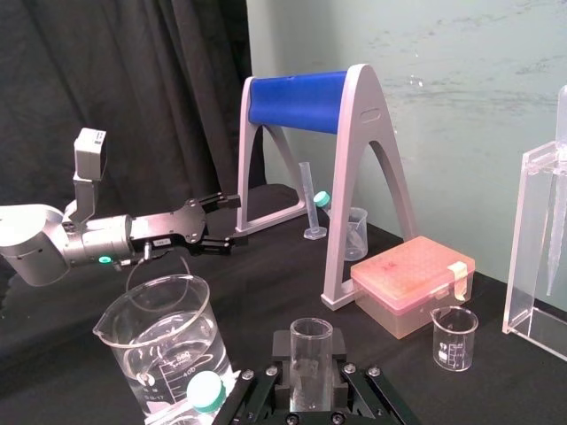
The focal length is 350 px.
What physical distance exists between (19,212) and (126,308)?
240 millimetres

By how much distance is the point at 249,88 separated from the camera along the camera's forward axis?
588mm

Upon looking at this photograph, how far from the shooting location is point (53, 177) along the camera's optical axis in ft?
3.815

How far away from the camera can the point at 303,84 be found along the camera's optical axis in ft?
1.470

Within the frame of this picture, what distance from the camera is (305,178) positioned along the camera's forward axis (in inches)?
23.09

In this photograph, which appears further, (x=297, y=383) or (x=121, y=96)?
(x=121, y=96)

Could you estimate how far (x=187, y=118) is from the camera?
1.050 metres

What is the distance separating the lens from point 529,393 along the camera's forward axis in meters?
0.296

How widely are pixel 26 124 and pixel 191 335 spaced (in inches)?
45.64

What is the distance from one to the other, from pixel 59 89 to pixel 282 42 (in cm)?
72.5

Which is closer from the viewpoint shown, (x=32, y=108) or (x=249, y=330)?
(x=249, y=330)

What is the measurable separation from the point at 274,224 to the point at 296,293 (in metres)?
0.229

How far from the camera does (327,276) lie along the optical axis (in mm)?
432

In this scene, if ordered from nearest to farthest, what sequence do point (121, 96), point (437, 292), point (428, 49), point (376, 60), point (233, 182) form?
point (437, 292) → point (428, 49) → point (376, 60) → point (233, 182) → point (121, 96)

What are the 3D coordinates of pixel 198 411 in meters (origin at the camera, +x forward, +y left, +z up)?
(0.203, 0.052, -0.113)

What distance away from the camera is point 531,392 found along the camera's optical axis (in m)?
0.296

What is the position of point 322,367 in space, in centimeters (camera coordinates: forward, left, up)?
(14.5, -1.5, -6.2)

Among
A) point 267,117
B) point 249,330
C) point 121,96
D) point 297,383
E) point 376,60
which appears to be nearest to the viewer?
point 297,383

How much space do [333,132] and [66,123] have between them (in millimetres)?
1064

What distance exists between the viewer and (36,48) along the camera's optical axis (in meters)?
1.022

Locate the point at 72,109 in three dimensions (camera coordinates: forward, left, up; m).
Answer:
(1.105, 0.686, 0.348)

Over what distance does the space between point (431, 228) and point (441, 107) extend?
0.295m

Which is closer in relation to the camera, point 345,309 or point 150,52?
point 345,309
